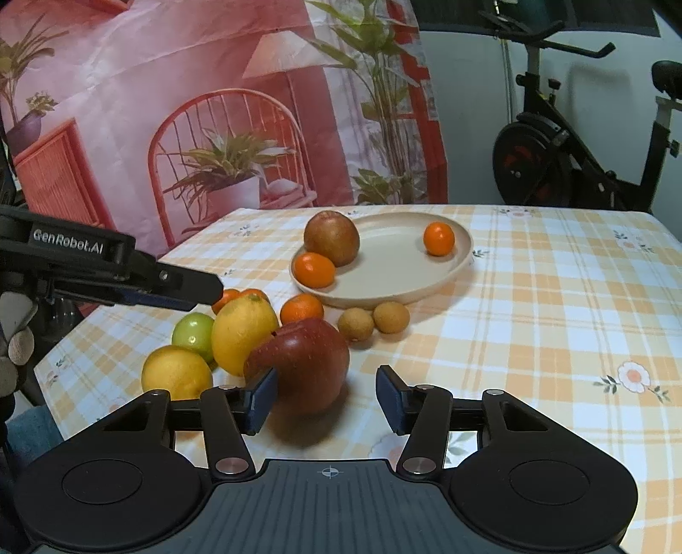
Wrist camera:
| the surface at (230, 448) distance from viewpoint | 6 centimeters |
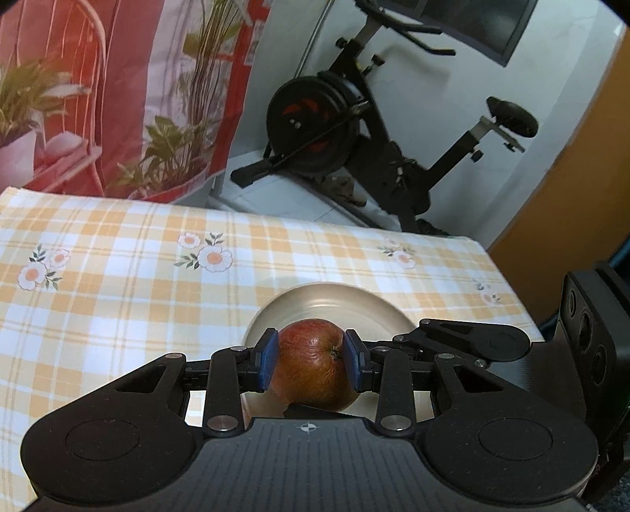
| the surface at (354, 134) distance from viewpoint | 111 centimeters |
